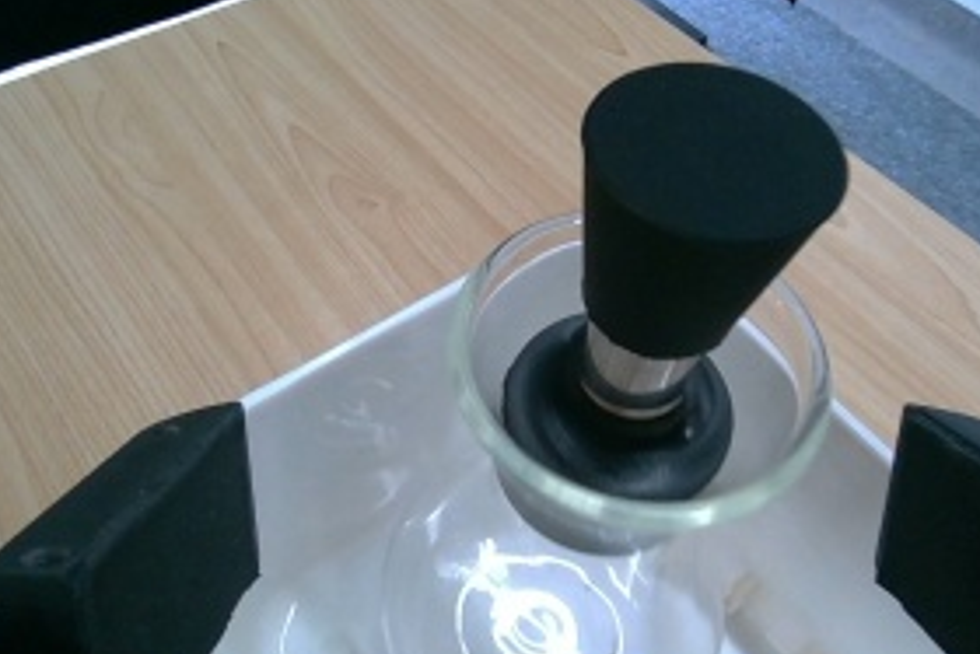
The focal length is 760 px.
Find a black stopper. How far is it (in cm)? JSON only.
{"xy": [715, 162], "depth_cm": 7.2}
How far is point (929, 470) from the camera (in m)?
0.087
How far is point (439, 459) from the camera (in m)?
0.230
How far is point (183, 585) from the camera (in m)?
0.077
